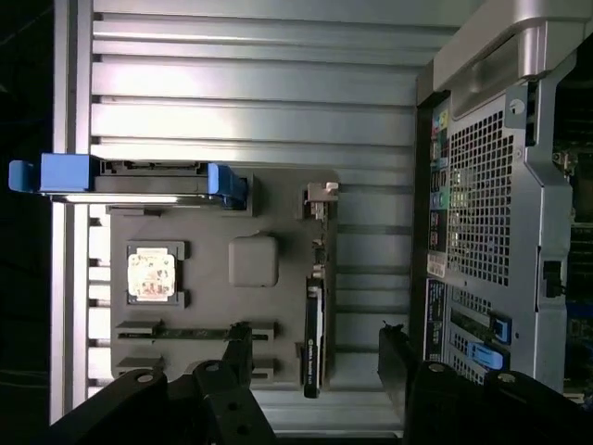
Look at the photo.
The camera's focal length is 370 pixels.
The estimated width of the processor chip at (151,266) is 4.3 centimeters.
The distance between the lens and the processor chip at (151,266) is 33.4 centimeters.
